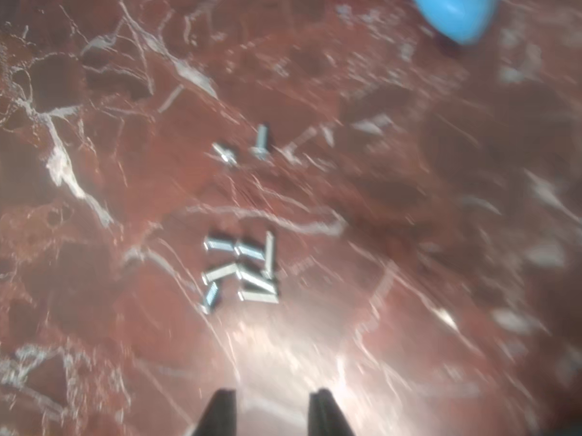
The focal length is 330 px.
Prompt: What's the approach distance from the fingertips to the blue pipe fitting? Roughly is fine.
Response: 4 inches

Prompt: What lateral correction lines the TCP up with the blue pipe fitting? Roughly is fine.
Response: right 3 inches

Prompt: Tell me how far the end effector's fingertips are from the small silvery screw at (260,149). Roughly is fine.
Response: 5 inches

